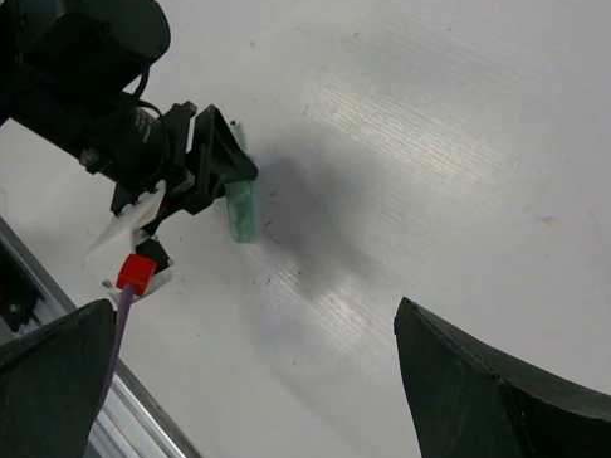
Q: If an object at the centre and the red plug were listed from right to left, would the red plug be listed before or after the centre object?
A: after
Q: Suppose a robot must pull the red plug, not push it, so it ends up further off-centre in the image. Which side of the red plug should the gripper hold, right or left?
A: left
